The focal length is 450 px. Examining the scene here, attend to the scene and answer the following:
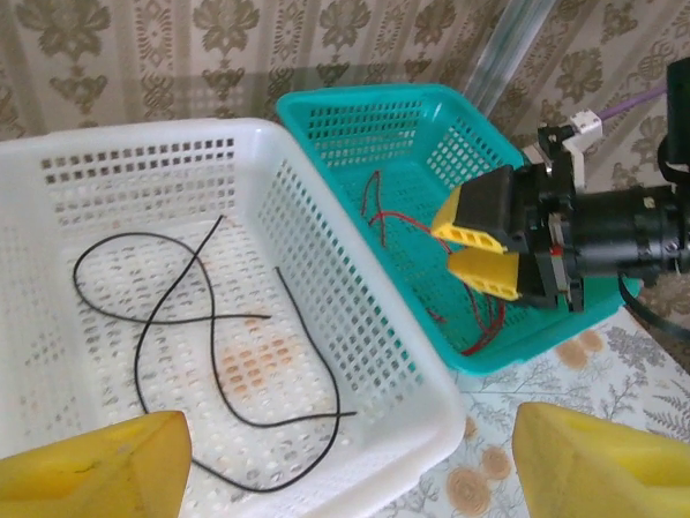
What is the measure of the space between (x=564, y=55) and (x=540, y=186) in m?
0.446

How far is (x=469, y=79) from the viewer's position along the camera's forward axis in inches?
28.10

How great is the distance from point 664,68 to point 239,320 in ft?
1.838

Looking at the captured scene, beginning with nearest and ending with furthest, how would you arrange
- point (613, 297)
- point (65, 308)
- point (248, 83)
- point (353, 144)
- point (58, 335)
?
point (58, 335)
point (65, 308)
point (613, 297)
point (248, 83)
point (353, 144)

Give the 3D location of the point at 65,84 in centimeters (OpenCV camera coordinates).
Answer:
(-25.9, -16.1, 41.3)

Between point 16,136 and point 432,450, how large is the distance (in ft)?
1.515

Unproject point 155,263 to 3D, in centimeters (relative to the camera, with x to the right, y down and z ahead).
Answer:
(-18.1, 0.5, 42.7)

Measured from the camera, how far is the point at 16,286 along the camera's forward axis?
0.308 meters

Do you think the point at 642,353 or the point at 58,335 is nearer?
the point at 58,335

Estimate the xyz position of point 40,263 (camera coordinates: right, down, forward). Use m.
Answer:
(-0.254, 0.004, 0.371)

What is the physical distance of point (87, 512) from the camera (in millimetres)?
60

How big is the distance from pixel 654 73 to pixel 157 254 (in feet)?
1.970

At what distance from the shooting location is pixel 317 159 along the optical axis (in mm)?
429

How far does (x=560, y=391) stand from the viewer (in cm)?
46.7

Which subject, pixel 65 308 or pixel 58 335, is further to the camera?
pixel 65 308

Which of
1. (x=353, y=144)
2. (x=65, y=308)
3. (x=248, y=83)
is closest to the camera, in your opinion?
(x=65, y=308)

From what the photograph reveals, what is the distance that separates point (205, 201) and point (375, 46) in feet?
0.973

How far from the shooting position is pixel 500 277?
336 millimetres

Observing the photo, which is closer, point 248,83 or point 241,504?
point 241,504

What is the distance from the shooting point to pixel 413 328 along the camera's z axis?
13.16 inches

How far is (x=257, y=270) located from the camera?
0.453 meters

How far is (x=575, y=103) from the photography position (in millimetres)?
623

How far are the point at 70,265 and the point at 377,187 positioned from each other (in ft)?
1.167
